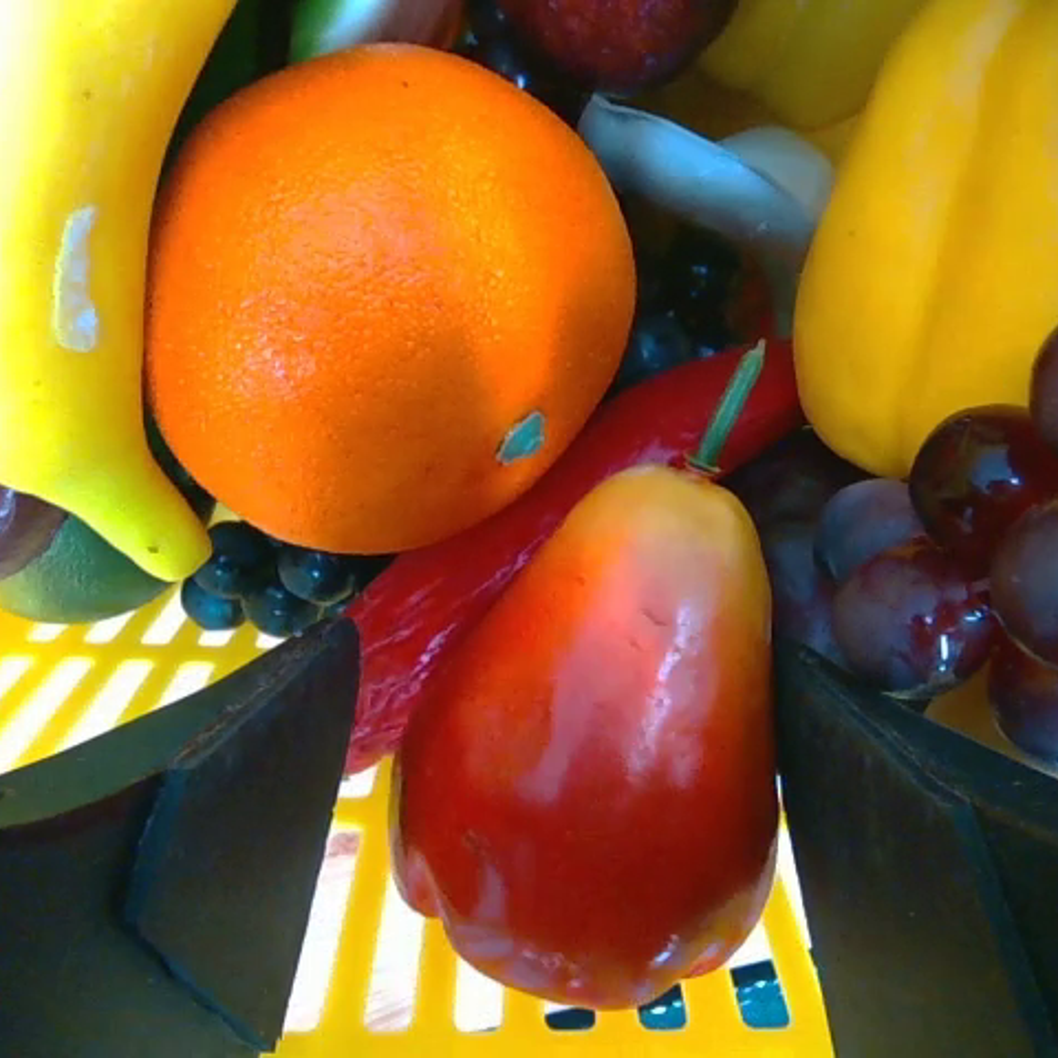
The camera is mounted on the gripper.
What's the minimum gripper opening that fits around the red pear-shaped fruit?
~0.055 m
how far is it the red pear-shaped fruit at (x=583, y=750) to the banana at (x=1, y=243)
~0.089 m
Which is nearest the camera out of the banana and the yellow pepper?
The banana
Need depth of the red pear-shaped fruit from the camera.
~0.115 m
